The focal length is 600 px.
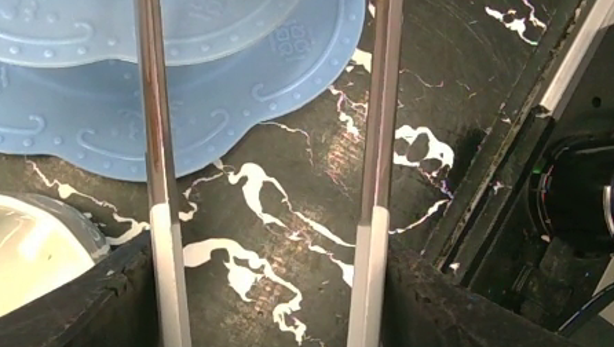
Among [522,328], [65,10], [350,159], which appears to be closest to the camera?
[522,328]

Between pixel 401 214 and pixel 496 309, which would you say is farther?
pixel 401 214

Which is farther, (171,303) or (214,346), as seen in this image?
(214,346)

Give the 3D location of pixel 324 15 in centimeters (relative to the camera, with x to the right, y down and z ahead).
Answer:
(0.8, -7.8, 29.9)

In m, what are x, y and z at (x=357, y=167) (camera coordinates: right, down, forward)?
(0.026, -0.003, 0.318)

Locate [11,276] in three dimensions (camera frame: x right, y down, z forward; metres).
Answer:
(-0.139, 0.048, 0.272)

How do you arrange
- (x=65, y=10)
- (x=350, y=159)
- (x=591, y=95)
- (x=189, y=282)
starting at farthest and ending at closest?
(x=591, y=95) → (x=350, y=159) → (x=189, y=282) → (x=65, y=10)

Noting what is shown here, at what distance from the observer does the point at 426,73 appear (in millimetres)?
329

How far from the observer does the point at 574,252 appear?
1.115 ft

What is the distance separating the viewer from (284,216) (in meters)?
0.308

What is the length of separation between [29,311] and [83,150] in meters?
0.191

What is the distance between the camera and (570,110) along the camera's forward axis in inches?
13.50

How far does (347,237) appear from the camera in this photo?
31.6 centimetres

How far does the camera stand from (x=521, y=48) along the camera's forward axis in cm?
34.3

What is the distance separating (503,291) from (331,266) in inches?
3.88

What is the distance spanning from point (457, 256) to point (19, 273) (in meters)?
0.225

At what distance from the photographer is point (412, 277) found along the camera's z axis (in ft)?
0.374

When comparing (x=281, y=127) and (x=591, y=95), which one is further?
(x=591, y=95)

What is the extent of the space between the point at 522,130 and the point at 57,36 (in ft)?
0.842

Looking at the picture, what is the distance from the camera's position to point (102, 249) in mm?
258

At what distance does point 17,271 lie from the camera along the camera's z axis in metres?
0.273

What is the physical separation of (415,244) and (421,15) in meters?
0.124

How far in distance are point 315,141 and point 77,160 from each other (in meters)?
0.119
